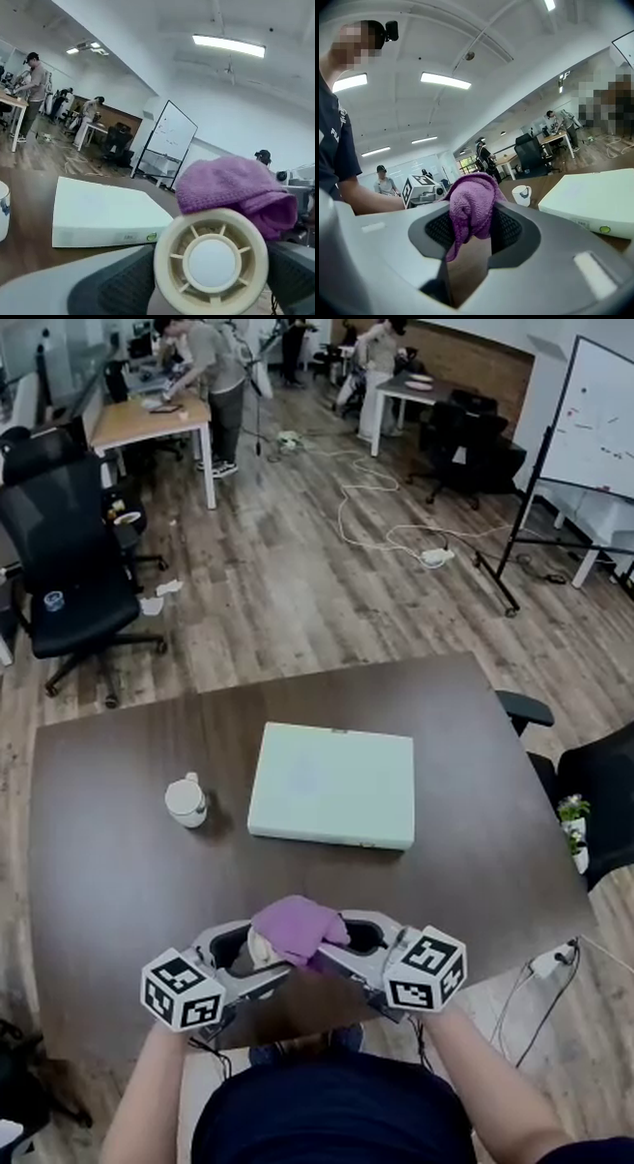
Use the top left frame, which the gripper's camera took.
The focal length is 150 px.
- The spot at (159, 161) nearer to the lens than the small cream fan at (212, 265)? Return a boolean.
- false
- Roughly how far is the small cream fan at (212, 265) from the spot at (305, 217) in the actual scene in cm? A rough figure will do. Answer in a sentence.
- The spot at (305, 217) lies at a distance from the small cream fan at (212, 265) of about 16cm.
- How far does the spot at (140, 166) lie from the point of view of this shot in cm? A rough figure will do. Answer in a sentence.
- From the lens, the spot at (140, 166) is about 382cm away.
